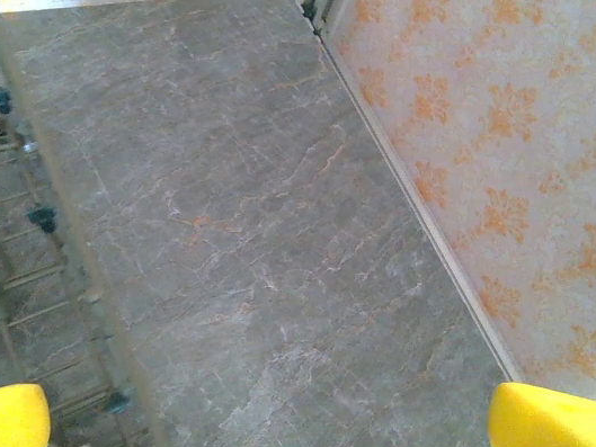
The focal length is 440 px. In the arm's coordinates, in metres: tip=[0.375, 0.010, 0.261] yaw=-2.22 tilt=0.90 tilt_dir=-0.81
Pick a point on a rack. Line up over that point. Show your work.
Rack: pixel (17, 310)
Spot straight below the gripper: (201, 429)
Offset right in the image ≈ -0.138 m
Offset up in the image ≈ 0.079 m
Image right, in the arm's axes = (cos(yaw), sin(yaw)) = (cos(-2.22), sin(-2.22)) = (-0.605, -0.797)
Image up, in the arm's axes = (-sin(yaw), cos(yaw)) = (0.797, -0.605)
Move = offset right × image right + offset up × image up = -0.138 × (-0.605, -0.797) + 0.079 × (0.797, -0.605) = (0.146, 0.062) m
New position = tip + move = (0.375, 0.010) + (0.146, 0.062) = (0.521, 0.072) m
Length of the move = √(0.146² + 0.062²) = 0.159 m
Already lined up (within 0.02 m)? 0.159 ≥ 0.02, so no
